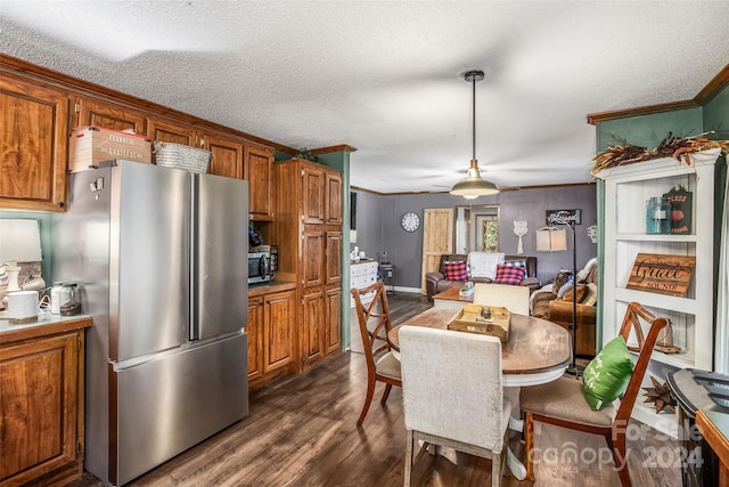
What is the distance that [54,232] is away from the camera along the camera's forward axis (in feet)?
7.91

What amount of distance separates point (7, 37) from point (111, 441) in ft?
7.23

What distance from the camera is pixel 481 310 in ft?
8.56

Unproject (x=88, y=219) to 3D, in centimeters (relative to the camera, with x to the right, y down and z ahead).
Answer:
(-165, -14, 219)

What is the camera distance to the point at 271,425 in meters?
2.67

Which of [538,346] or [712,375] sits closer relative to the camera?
[712,375]

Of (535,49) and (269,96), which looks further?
(269,96)

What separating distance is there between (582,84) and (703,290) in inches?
63.2

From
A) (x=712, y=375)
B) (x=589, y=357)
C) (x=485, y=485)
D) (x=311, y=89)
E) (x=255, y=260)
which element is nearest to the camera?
(x=712, y=375)

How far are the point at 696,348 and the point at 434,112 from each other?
8.29ft

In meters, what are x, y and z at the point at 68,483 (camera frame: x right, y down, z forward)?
(-1.69, 1.37, 2.09)

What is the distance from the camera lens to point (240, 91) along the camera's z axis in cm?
260

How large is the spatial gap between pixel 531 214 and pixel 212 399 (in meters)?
6.91

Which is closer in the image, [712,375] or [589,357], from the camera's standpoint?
[712,375]

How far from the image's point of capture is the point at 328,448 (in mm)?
2381

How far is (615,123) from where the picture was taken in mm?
3098

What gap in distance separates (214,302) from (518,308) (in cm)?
244

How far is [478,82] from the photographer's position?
244cm

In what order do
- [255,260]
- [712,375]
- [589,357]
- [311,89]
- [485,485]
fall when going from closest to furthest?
[712,375] < [485,485] < [311,89] < [255,260] < [589,357]

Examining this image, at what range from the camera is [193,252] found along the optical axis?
2369 millimetres

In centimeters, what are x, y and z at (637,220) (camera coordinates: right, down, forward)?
(224, -19, 301)

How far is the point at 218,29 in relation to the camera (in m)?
1.81

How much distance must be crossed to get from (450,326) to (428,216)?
642 centimetres
